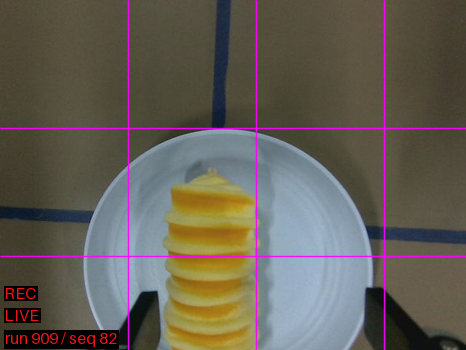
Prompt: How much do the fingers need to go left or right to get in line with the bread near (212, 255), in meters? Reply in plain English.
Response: My estimate is 0.026 meters to the left.

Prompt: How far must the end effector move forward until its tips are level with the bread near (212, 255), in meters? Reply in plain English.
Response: Around 0.052 meters forward.

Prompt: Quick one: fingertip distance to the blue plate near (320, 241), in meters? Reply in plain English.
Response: 0.102 meters away.

